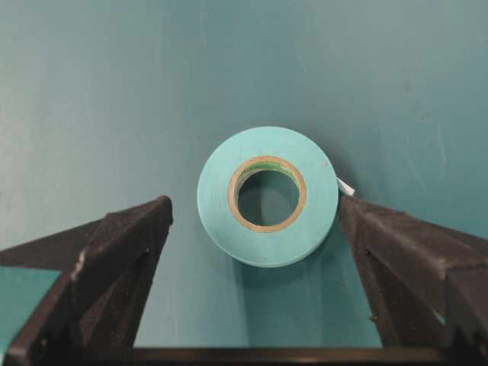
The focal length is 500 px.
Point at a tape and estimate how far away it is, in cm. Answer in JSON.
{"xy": [260, 149], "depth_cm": 19.0}
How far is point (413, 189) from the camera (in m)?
0.19
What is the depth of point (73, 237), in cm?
10.9
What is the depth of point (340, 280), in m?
0.18
